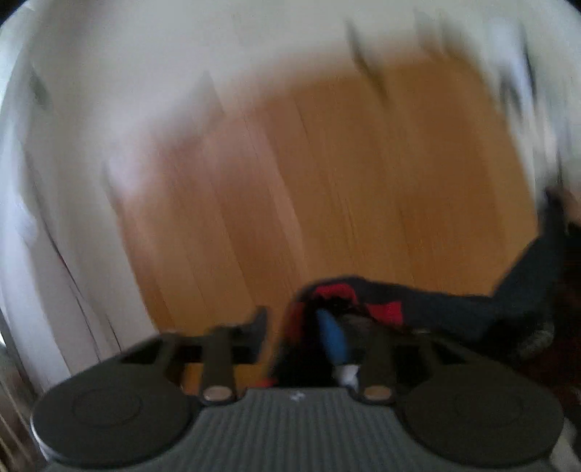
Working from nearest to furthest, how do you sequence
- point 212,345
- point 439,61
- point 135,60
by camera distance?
point 212,345 < point 439,61 < point 135,60

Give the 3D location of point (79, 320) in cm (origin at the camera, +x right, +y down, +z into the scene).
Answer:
(-51.8, 17.1, 47.8)

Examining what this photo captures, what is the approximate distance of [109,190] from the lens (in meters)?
0.452

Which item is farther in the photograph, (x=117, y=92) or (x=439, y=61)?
(x=117, y=92)

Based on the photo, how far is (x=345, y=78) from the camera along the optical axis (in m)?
0.357

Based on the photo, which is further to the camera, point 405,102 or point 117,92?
point 117,92

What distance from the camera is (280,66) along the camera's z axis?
0.371 meters

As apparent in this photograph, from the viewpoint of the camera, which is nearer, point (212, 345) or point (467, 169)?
point (212, 345)

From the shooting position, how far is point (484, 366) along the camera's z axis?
0.197ft

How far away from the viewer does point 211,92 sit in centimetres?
39.4

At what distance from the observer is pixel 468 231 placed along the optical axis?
36.4 cm

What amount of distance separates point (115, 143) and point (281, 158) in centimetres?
36.1

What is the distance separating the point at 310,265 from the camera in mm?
415

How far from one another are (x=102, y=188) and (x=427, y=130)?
620 millimetres

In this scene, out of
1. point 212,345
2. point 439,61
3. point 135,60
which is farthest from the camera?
point 135,60

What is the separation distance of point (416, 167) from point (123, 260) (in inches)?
22.41

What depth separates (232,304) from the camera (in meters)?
0.446

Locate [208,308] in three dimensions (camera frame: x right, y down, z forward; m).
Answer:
(-0.152, 0.105, 0.453)

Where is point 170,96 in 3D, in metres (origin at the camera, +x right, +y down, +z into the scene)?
(-0.233, -0.284, 0.407)

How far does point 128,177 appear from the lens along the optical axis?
1.445 ft

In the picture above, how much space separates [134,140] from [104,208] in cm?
15.9

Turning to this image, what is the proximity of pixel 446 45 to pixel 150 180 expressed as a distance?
58.7 cm

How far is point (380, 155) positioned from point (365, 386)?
14.56 inches
